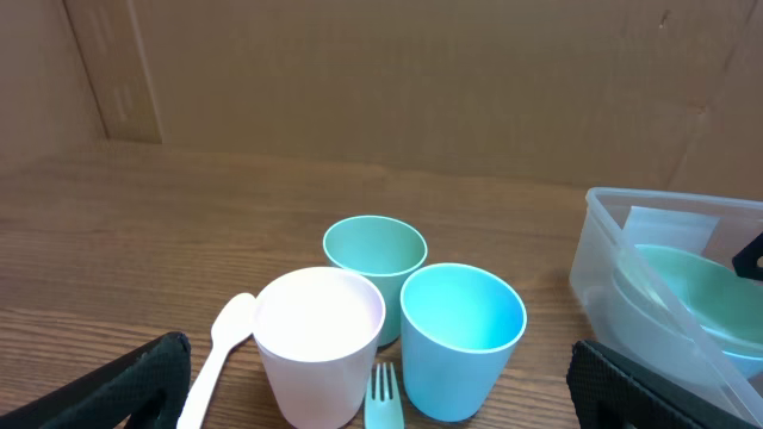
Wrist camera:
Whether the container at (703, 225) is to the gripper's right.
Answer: Yes.
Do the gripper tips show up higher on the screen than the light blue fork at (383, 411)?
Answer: Yes.
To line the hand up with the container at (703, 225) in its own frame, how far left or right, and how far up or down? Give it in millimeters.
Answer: Right 299 mm; down 93 mm.
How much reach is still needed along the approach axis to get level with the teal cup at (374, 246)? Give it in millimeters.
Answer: Approx. 208 mm.
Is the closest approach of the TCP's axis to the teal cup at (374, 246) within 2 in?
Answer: No.
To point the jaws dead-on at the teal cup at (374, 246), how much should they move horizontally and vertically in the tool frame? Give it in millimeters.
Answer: Left 6 mm; down 92 mm.
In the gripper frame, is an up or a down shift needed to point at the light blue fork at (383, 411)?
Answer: Down.
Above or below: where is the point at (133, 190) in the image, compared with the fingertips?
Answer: Above.
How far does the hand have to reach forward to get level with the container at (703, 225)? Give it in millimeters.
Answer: Approx. 247 mm.
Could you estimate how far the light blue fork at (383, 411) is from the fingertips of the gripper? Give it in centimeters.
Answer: Approx. 18.6 cm.
